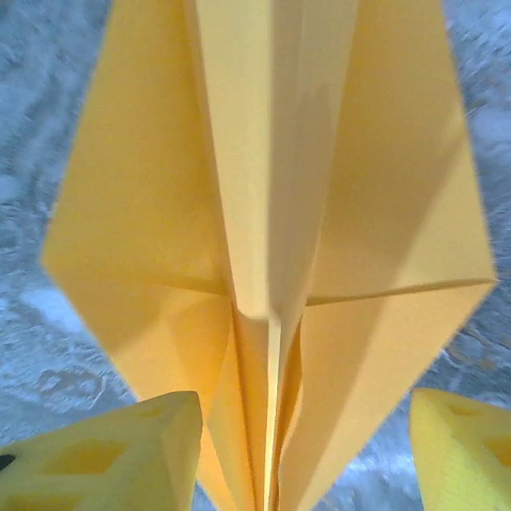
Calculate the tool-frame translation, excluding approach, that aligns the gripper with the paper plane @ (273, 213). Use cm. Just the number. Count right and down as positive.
[-0.7, -3.9]
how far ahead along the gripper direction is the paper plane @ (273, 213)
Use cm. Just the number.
2.2
